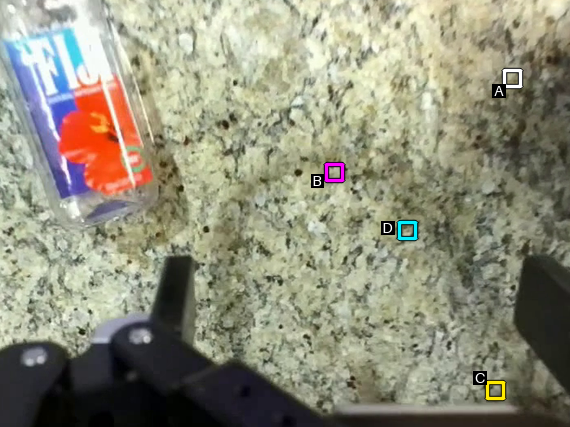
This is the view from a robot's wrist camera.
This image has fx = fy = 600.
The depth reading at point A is 0.416 meters.
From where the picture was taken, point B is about 0.415 meters away.
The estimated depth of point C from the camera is 0.448 meters.
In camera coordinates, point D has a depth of 0.425 meters.
